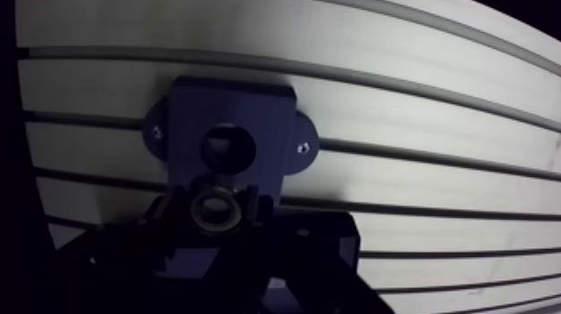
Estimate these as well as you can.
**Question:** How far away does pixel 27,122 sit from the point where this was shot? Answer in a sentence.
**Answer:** From where the picture was taken, pixel 27,122 is about 21.4 centimetres away.

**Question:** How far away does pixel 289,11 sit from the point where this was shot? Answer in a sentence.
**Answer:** From where the picture was taken, pixel 289,11 is about 19.5 centimetres away.

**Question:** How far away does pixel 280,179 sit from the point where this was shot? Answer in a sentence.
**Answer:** From where the picture was taken, pixel 280,179 is about 21.8 centimetres away.

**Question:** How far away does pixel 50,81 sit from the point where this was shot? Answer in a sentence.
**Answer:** From where the picture was taken, pixel 50,81 is about 20.1 centimetres away.

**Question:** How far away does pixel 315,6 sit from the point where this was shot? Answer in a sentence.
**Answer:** From where the picture was taken, pixel 315,6 is about 19.4 centimetres away.

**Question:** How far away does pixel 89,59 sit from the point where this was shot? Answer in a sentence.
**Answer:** From where the picture was taken, pixel 89,59 is about 19.9 centimetres away.

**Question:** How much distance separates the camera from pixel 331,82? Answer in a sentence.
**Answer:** The image puts pixel 331,82 at a depth of 21.7 centimetres.

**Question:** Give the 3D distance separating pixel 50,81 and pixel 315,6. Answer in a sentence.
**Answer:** A string stretched from pixel 50,81 to pixel 315,6 would measure 19.1 centimetres.

